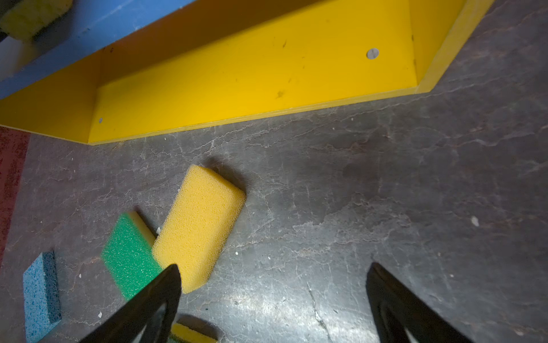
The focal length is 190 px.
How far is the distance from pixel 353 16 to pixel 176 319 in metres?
0.359

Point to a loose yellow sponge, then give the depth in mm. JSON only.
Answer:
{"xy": [198, 225], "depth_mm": 203}

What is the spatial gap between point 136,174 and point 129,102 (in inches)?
4.37

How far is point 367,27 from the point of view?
0.175 m

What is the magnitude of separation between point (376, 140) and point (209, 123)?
0.610 ft

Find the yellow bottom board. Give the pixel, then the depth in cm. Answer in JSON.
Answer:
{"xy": [252, 74], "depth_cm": 22.0}

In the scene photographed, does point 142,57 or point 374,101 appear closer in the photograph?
point 374,101

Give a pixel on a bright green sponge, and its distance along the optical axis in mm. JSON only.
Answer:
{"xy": [130, 255], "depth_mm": 246}

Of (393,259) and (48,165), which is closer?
(393,259)

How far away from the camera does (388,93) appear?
16.4cm

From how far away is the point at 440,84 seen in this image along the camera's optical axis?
0.158m

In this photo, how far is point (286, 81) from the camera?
0.662 feet

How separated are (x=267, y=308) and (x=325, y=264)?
0.236ft

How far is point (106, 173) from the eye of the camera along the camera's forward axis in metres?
0.329

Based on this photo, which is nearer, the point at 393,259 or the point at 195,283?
the point at 393,259

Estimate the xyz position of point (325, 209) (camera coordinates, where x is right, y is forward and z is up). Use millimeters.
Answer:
(51, 180, -36)

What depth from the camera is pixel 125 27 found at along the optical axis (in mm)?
106

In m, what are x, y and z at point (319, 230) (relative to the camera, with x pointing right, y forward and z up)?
(0.045, 0.179, -0.054)

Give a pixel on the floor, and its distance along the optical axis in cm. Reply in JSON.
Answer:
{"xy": [385, 178], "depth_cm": 16.4}

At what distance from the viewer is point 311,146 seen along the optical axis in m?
0.194

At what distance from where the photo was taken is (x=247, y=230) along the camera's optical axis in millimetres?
209
